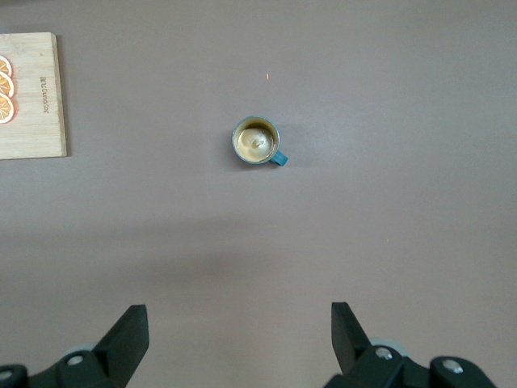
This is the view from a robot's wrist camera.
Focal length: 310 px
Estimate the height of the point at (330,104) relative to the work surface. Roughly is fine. 0.00 m.
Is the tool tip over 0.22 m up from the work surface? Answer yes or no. Yes.
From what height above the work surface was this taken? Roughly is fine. 0.64 m.
